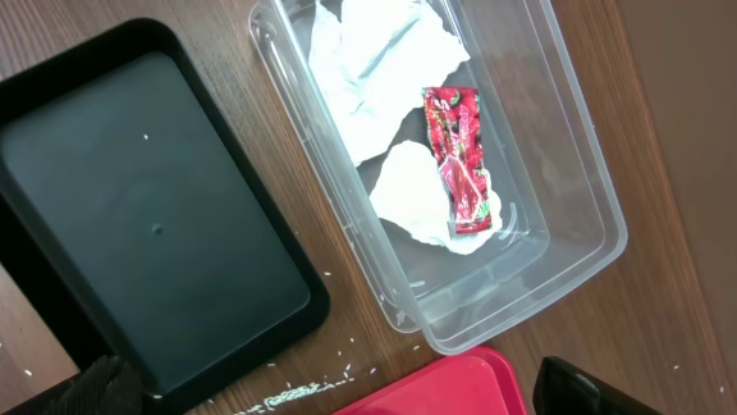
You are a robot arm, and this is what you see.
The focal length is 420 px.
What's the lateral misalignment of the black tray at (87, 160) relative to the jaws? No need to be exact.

Left 20 cm.

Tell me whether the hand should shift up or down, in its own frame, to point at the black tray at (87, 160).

Down.

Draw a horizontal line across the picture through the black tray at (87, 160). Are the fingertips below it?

Yes.

